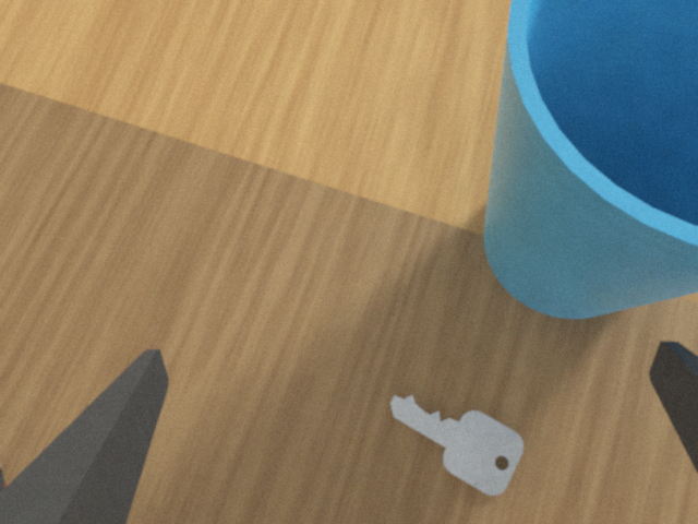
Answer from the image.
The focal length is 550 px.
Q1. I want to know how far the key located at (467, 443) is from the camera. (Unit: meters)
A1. roughly 0.163 m

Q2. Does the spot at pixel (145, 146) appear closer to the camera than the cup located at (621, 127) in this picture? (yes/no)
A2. no

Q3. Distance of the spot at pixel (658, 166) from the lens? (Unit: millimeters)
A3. roughly 163 mm

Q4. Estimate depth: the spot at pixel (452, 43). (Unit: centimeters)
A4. roughly 20.9 cm

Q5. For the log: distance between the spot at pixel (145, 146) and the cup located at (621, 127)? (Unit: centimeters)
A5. roughly 16.2 cm

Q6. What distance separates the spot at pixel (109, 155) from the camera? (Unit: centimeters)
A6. roughly 20.4 cm

